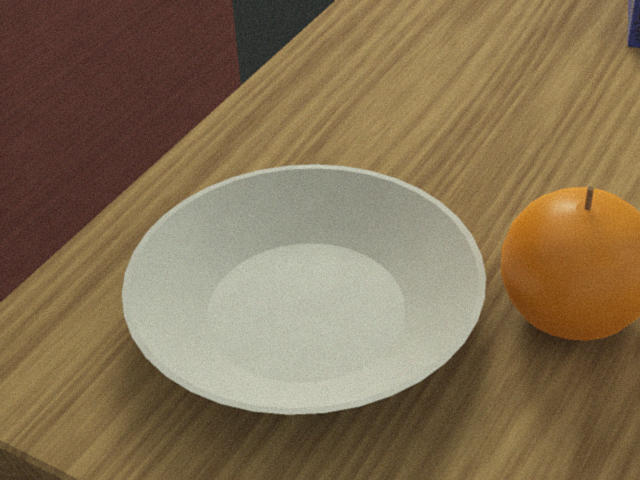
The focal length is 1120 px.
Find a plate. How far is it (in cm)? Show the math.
Pixel: (303, 289)
Edge pixels: (122, 298), (485, 280)
Size in the image = sqrt((485 - 122)**2 + (298 - 280)**2) = 363 px
Physical size ~ 15.2 cm
Depth = focal length * physical size / size in the image = 1120 * 15.2 / 363 = 46.9 cm
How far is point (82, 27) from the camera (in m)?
1.04
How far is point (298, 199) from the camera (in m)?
0.53
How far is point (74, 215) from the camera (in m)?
1.12
